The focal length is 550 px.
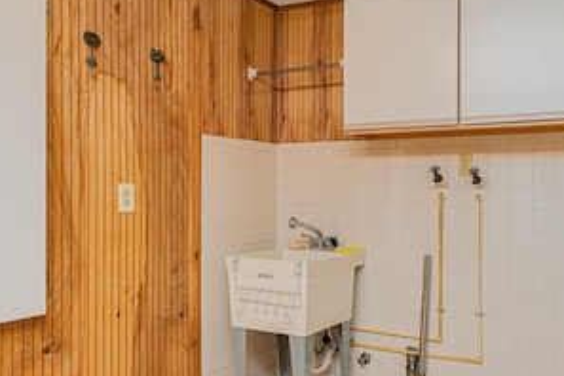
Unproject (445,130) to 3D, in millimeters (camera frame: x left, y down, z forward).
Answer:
(-842, -294, 2716)

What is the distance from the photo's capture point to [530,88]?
2435mm

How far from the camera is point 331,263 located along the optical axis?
2.88m

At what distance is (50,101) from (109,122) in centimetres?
29

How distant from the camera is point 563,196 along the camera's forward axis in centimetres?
264

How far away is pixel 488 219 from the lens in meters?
2.85

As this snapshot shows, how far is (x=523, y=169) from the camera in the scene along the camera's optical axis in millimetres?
2763

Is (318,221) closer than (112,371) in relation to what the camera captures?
No

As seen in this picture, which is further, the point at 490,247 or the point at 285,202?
the point at 285,202

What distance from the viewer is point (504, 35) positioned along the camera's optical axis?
2512 millimetres

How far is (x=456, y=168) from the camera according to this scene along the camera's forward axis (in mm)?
2966

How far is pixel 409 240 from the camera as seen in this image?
3.11m

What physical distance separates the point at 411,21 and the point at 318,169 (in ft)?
3.58

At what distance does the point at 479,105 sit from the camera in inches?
101

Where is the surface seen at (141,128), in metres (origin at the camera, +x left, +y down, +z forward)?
(0.64, -0.28, 2.69)

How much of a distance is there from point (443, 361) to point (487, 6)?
1898 millimetres

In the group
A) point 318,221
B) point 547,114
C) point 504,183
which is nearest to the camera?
point 547,114

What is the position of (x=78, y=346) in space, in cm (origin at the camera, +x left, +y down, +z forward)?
(83, 66, 237)

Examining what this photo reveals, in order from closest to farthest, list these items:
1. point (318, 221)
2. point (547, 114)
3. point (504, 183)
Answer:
point (547, 114)
point (504, 183)
point (318, 221)

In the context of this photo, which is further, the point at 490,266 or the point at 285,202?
the point at 285,202

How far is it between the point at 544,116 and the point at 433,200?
82 cm

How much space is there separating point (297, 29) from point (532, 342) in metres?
2.37

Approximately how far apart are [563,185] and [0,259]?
2.49m
